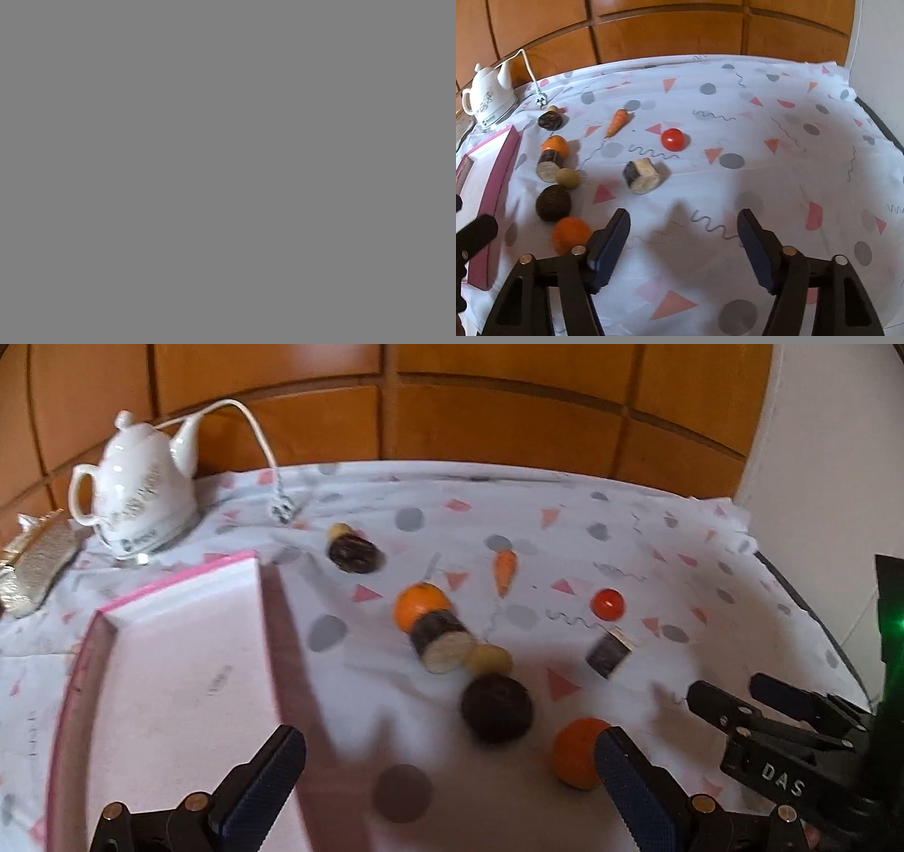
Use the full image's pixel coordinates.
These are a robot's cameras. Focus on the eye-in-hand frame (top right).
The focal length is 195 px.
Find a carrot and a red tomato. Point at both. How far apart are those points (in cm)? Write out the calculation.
Carrot: at (617, 120), depth ~ 28.2 cm
Red tomato: at (672, 139), depth ~ 23.7 cm
Offset in the image plane ~ 9.3 cm
Depth offset = 28.2 - 23.7 = 4.5 cm
Straight-line distance = sqrt(offset in the image plane**2 + depth offset**2) = sqrt(9.3**2 + 4.5**2) = 10.3 cm
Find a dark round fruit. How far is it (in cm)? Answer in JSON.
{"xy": [553, 203], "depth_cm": 16.5}
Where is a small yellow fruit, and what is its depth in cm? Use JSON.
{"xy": [568, 177], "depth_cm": 19.6}
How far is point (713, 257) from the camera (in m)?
0.147
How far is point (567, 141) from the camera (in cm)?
27.1
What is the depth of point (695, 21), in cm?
39.2
